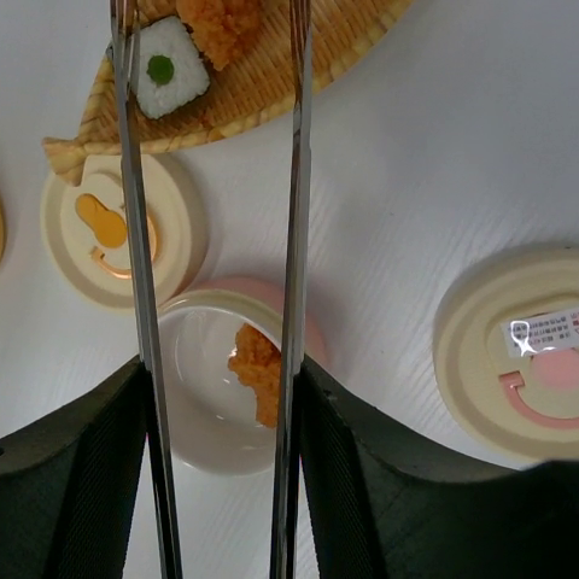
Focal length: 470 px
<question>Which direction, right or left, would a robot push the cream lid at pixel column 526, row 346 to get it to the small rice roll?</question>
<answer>left</answer>
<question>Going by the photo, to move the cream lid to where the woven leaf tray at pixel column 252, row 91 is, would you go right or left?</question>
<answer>left</answer>
